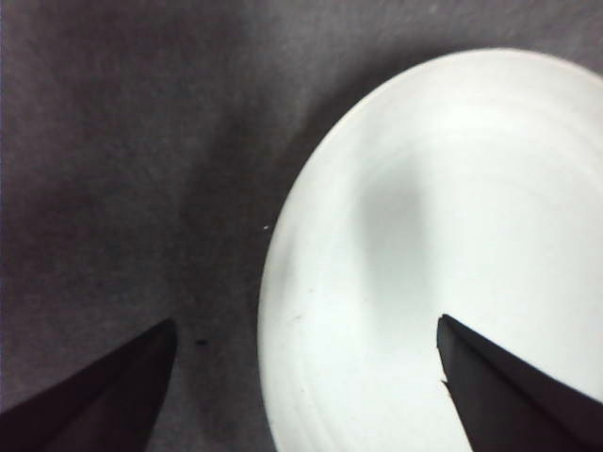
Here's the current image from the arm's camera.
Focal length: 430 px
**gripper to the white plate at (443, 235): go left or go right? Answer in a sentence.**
Compared with the jaws, the white plate at (443, 235) is off to the right.

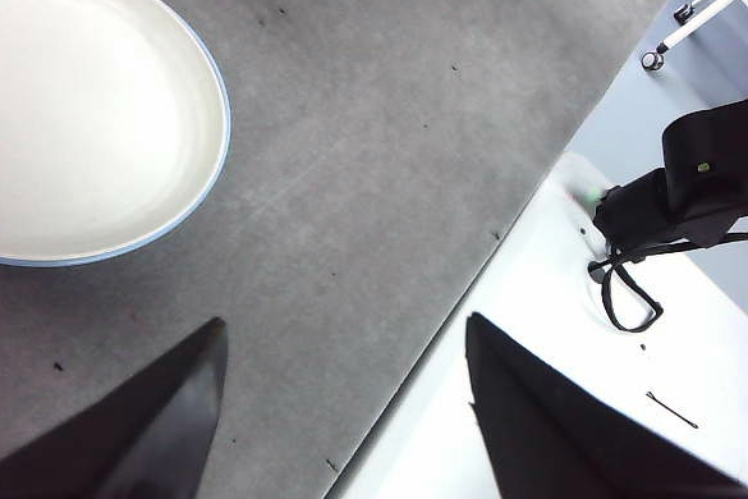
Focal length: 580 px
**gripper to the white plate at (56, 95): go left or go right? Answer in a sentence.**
Compared with the jaws, the white plate at (56, 95) is off to the left.

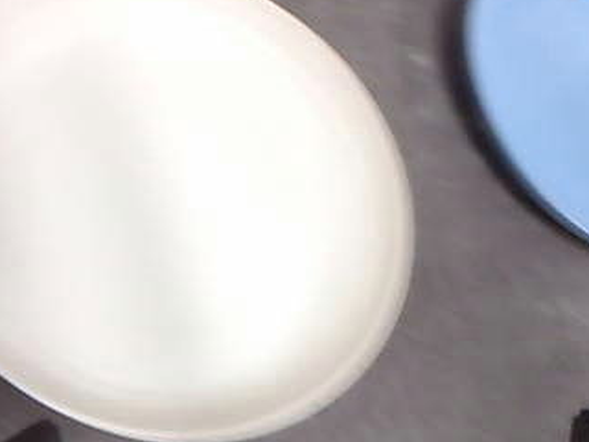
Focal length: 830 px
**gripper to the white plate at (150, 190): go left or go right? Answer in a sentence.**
Compared with the jaws, the white plate at (150, 190) is off to the left.

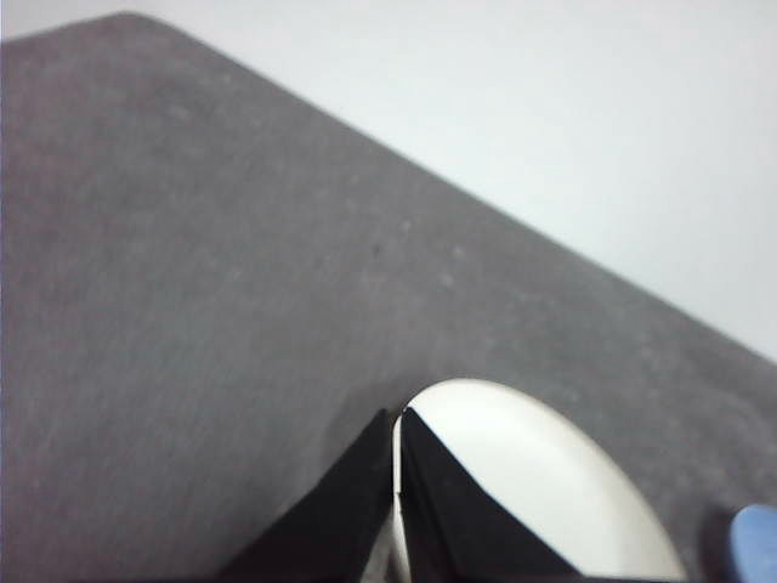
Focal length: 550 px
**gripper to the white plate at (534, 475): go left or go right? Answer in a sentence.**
Compared with the jaws, the white plate at (534, 475) is off to the right.

